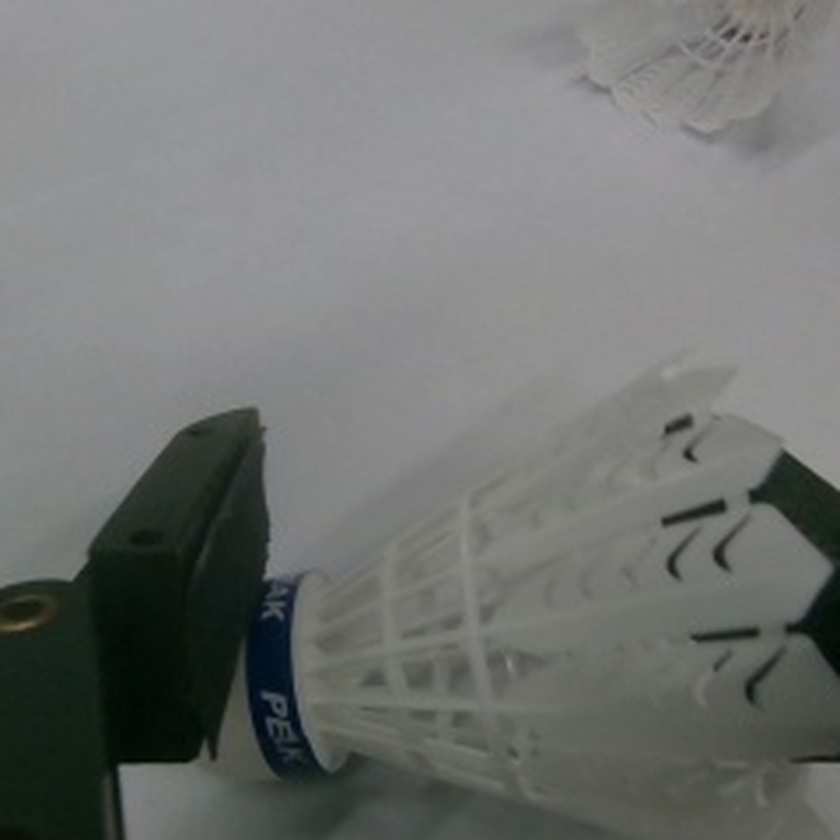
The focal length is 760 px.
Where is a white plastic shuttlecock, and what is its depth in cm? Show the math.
Location: (691, 57)
Endpoints: (589, 66), (792, 66)
Span in pixels = 792 - 589 = 203 px
Real span ≈ 6.3 cm
Distance from the camera = focal length · real span / span in pixels = 760 · 6.3 / 203 = 23.6 cm
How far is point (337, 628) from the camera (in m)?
0.083
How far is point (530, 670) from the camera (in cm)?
7.5
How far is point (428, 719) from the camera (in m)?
0.077
